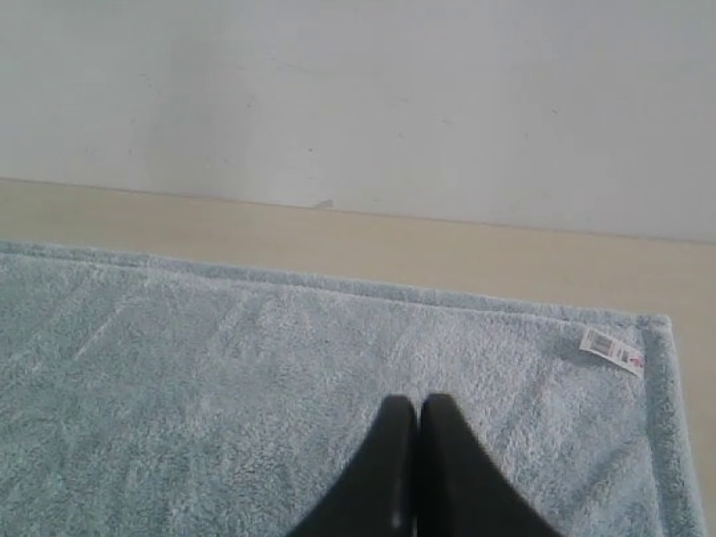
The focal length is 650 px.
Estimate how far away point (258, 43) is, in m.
0.660
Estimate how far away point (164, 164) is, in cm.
74.6
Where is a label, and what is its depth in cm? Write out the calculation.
Pixel: (614, 350)
Edges: (582, 336), (642, 364)
Apparent size = √((642 − 582)² + (364 − 336)²) = 66 px
Physical size ≈ 4.6 cm
Distance from the camera = focal length × physical size ÷ apparent size = 650 × 4.6 ÷ 66 = 45.3 cm
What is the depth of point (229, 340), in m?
0.488
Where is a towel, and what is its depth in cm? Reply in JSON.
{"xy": [199, 415], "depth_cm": 41.5}
